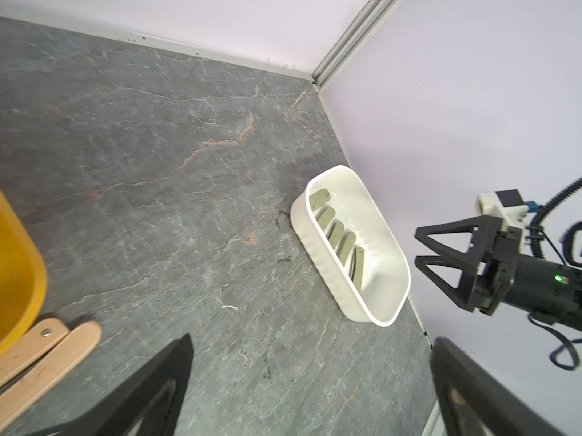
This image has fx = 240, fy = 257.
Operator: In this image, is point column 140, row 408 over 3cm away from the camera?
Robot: yes
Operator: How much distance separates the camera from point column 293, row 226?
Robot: From the viewpoint of this photo, point column 293, row 226 is 40.3cm away.
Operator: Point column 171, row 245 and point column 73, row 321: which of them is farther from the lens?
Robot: When point column 171, row 245 and point column 73, row 321 are compared by camera distance, the farther is point column 171, row 245.
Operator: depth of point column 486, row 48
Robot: Point column 486, row 48 has a depth from the camera of 40.9cm.
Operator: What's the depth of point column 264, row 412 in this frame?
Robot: Relative to the camera, point column 264, row 412 sits at a depth of 29.3cm.
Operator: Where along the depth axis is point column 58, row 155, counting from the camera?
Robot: In camera coordinates, point column 58, row 155 has a depth of 26.8cm.
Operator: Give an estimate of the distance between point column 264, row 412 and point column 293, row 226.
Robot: From point column 264, row 412 to point column 293, row 226 it is 23.2cm.
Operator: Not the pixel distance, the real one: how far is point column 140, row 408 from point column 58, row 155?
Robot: The distance separating point column 140, row 408 and point column 58, row 155 is roughly 30.1cm.
